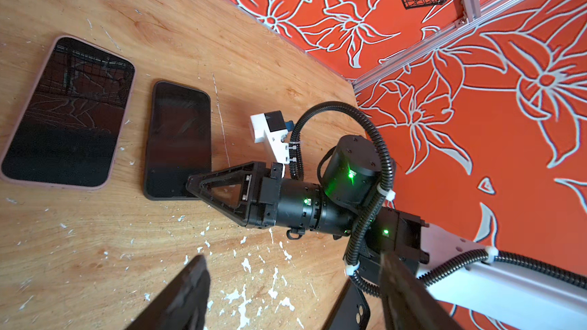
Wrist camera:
**Question:** If this photo were flipped top-to-bottom, on which side would the pink-cased phone seen at (66, 112) appear, right or left?
**Answer:** left

**Question:** If the pink-cased phone seen at (66, 112) and the black-rimmed phone seen at (179, 141) were packed into a tray keeping their left-to-right order from the photo, which end would the black-rimmed phone seen at (179, 141) go in, right or left?
**Answer:** right

